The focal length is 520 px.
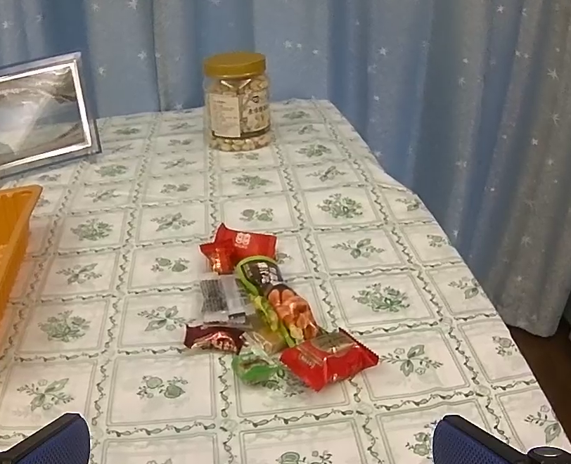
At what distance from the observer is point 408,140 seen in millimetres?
1181

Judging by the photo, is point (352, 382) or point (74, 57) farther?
point (74, 57)

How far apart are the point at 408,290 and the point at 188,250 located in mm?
235

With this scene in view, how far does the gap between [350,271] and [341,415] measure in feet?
0.61

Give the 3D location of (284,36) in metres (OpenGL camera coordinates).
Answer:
(0.001, 0.380, -0.973)

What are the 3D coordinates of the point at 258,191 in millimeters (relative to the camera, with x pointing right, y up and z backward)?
(-34, 52, -669)

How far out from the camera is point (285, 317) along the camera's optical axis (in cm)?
43.0

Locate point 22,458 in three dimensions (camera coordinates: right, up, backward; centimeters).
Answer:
(-5.1, -4.3, -8.6)

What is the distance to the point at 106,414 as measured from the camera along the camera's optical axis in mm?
365

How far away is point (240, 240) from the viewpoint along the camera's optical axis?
529 mm

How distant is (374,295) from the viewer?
492mm

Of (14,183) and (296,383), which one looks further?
(14,183)

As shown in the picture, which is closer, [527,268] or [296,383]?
[296,383]

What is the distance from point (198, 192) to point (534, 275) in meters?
1.14

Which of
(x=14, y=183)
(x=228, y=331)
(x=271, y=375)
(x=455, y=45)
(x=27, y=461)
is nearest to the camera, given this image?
(x=27, y=461)

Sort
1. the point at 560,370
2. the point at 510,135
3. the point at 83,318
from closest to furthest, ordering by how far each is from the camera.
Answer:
the point at 83,318
the point at 510,135
the point at 560,370

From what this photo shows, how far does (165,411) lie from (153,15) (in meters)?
0.78

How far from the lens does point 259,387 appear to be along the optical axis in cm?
39.1

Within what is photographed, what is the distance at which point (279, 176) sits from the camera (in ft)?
2.33

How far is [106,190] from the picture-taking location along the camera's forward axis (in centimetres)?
68.2

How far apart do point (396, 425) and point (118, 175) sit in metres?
0.54

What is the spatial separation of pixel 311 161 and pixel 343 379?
0.41 meters

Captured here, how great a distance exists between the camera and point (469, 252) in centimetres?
136.5
